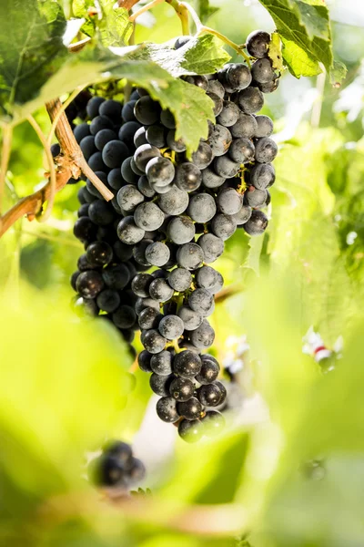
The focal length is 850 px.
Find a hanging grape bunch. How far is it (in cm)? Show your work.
Position in the image: (174, 227)
Edge pixels: (159, 417), (185, 37)
Apparent size = √((185 − 159)² + (417 − 37)²) = 381 px
Real size ≈ 20.2 cm
Depth = focal length × real size ÷ apparent size = 850 × 20.2 ÷ 381 = 45.1 cm
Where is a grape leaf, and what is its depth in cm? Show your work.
Position in the image: (186, 56)
Edge pixels: (113, 50), (229, 56)
Apparent size = √((229 − 113)² + (56 − 50)²) = 116 px
Real size ≈ 5.8 cm
Depth = focal length × real size ÷ apparent size = 850 × 5.8 ÷ 116 = 42.5 cm
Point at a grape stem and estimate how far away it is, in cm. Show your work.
Position in the image: (50, 168)
Edge pixels: (32, 116), (48, 218)
Apparent size = √((48 − 32)² + (218 − 116)²) = 103 px
Real size ≈ 5.1 cm
Depth = focal length × real size ÷ apparent size = 850 × 5.1 ÷ 103 = 42.1 cm
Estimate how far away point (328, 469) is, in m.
0.27
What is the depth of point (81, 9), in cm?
49.0
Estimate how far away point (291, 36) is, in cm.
46.3
